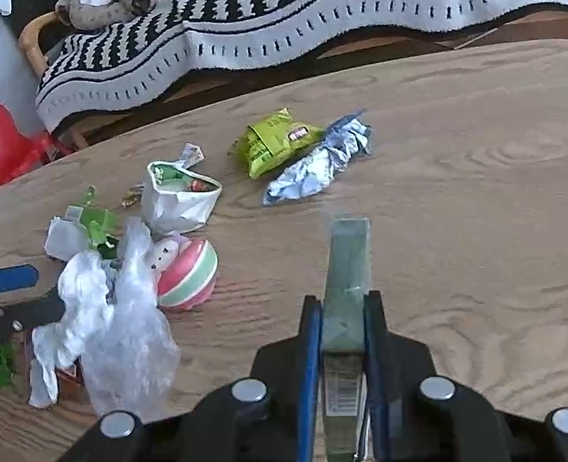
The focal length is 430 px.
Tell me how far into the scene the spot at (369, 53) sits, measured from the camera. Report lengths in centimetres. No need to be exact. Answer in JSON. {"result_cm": 91}
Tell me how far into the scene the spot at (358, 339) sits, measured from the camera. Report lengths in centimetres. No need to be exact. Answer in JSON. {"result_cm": 10}
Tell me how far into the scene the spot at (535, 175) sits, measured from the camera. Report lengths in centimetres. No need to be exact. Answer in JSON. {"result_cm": 29}
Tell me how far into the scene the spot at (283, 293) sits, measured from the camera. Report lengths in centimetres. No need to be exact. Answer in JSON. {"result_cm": 30}
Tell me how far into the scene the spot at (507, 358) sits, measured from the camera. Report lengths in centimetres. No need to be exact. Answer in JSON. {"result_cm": 21}
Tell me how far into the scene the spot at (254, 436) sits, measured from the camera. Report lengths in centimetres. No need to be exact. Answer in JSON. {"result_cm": 7}
